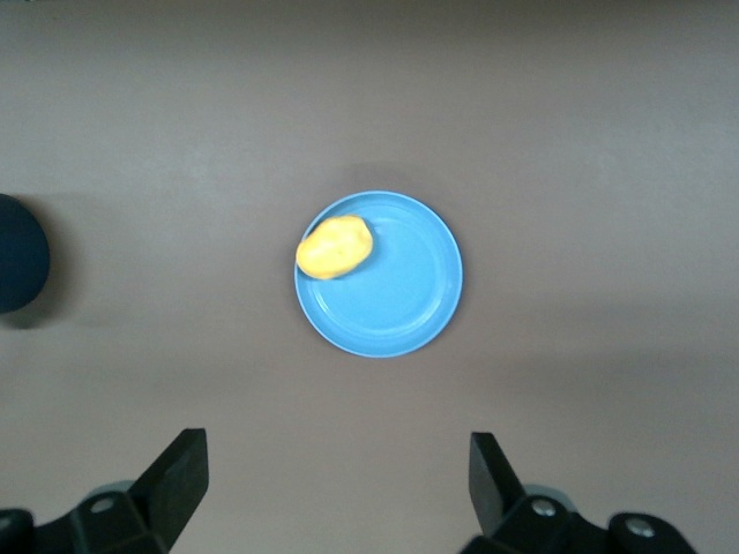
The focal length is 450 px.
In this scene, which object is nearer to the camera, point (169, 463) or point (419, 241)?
point (169, 463)

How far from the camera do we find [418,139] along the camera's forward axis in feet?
1.753

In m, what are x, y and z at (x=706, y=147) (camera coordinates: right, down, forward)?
(0.381, -0.151, 0.506)

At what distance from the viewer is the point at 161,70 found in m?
0.551

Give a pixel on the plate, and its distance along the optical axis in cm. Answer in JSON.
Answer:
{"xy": [405, 299], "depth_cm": 55.2}

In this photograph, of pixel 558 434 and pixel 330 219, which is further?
pixel 558 434

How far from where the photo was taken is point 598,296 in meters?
0.535

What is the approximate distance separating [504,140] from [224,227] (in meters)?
0.360

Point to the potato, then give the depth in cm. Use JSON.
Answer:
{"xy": [333, 247], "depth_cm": 50.4}

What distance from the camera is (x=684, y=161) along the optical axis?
1.672ft

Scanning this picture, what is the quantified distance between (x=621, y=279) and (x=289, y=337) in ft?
1.360

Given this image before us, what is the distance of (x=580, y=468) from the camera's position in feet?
1.835

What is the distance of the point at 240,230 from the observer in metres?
0.567

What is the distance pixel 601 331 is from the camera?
0.539 m

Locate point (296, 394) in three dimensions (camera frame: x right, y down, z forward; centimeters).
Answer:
(-10.0, 15.1, 58.4)

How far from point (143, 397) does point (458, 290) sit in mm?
446

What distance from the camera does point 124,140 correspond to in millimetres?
566

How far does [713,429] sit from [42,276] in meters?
0.870

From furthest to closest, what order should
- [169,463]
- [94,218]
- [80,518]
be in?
[94,218] → [169,463] → [80,518]
